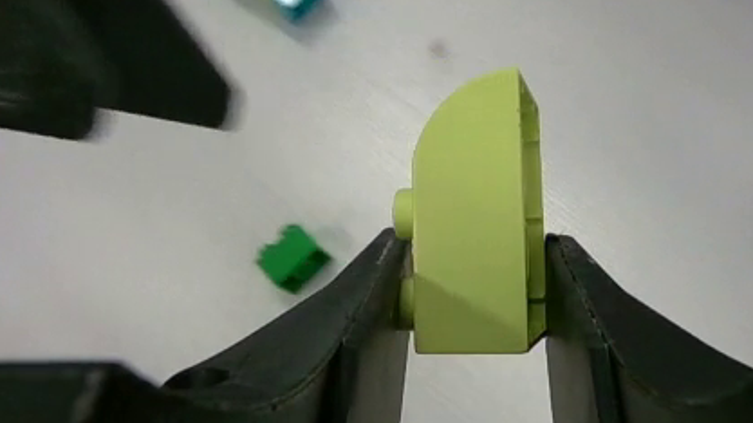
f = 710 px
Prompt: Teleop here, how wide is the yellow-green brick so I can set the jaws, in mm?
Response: 28

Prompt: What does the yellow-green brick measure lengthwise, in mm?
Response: 47

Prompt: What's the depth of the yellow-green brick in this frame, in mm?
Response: 125

